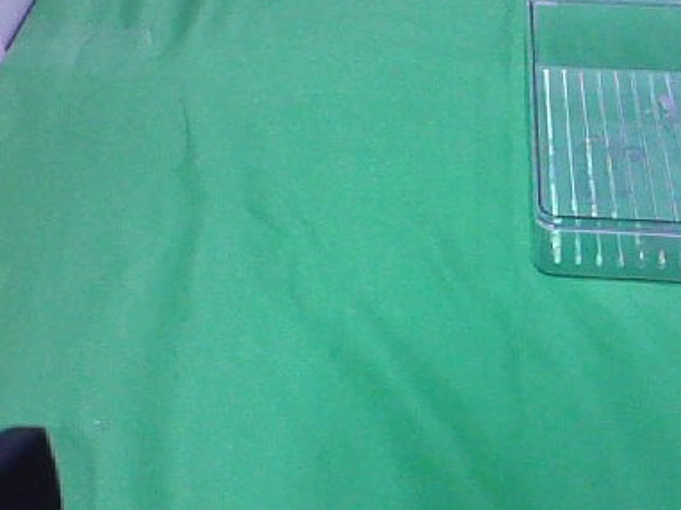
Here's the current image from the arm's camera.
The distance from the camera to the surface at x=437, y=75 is 56cm.
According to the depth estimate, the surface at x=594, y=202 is 48cm from the camera.
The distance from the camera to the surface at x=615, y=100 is 54cm.
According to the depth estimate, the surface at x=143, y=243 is 48cm from the camera.
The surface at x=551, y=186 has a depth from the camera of 49cm.
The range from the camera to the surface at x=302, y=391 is 41cm.
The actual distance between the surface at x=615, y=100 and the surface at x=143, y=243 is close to 30cm.
